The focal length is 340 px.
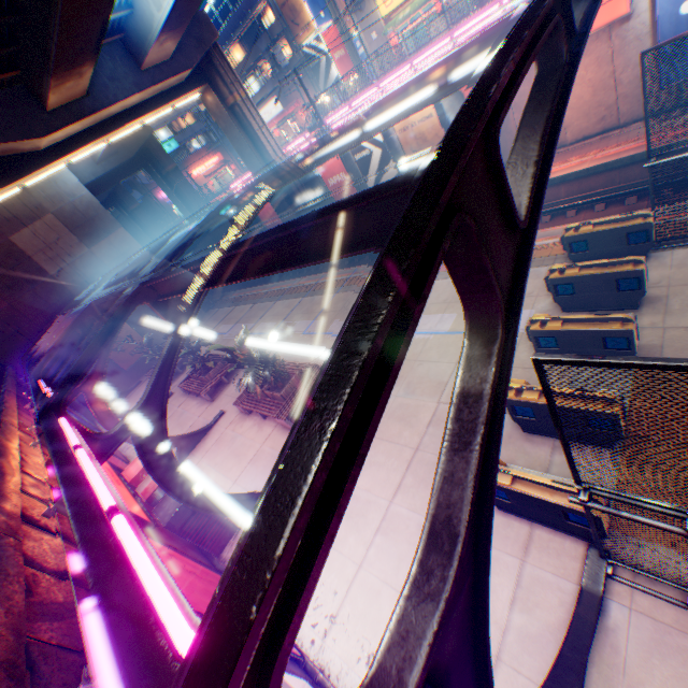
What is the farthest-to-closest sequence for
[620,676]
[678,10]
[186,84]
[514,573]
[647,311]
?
[186,84] > [678,10] > [647,311] > [514,573] > [620,676]

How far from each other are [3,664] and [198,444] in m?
13.9

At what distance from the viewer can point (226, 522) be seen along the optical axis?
32.9 ft

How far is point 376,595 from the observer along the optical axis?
7.02 metres

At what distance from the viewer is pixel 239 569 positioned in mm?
1311

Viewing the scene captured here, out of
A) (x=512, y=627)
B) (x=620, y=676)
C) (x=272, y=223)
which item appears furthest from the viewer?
(x=272, y=223)

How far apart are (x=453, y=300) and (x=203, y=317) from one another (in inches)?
958

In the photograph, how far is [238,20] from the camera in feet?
114

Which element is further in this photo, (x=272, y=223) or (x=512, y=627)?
(x=272, y=223)

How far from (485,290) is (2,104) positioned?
22.2 m

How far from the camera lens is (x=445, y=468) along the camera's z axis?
2396 millimetres

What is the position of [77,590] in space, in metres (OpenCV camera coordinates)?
(-2.94, 2.73, 3.81)

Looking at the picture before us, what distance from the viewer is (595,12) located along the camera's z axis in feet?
13.9

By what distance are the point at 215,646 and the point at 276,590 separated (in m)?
0.28

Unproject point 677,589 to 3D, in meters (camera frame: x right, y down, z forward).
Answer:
(4.83, 3.56, 4.98)

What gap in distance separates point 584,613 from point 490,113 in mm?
6734

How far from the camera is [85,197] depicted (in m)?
24.9

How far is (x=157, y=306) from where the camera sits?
7391 millimetres

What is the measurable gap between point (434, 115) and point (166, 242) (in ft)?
50.5

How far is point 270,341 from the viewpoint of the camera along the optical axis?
1914 cm

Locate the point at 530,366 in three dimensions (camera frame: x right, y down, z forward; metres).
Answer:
(4.91, 0.58, 9.05)

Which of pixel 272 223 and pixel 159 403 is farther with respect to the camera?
pixel 272 223

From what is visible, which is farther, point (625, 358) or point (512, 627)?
point (512, 627)
